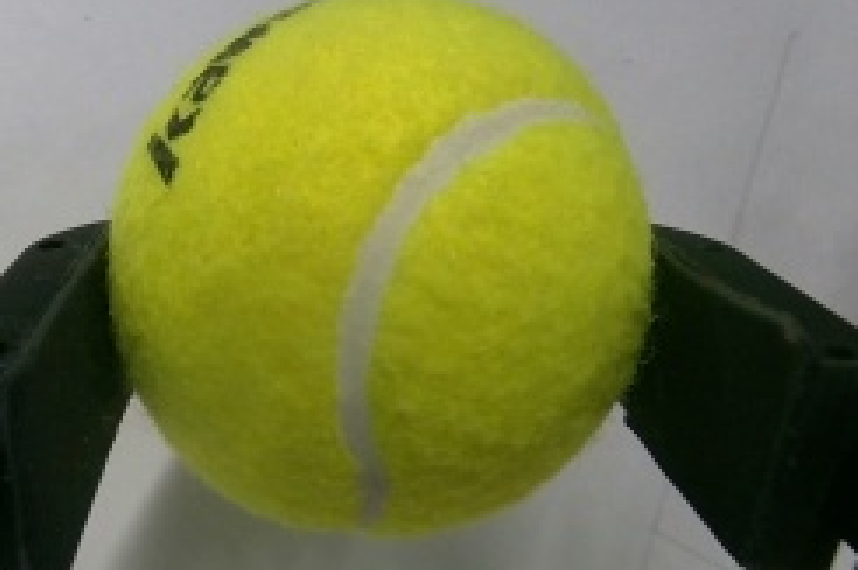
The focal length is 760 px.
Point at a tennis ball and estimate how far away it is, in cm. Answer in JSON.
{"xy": [379, 232], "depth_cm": 7.5}
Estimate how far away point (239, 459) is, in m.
0.088
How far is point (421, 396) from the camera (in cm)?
7.9
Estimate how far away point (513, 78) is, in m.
0.080
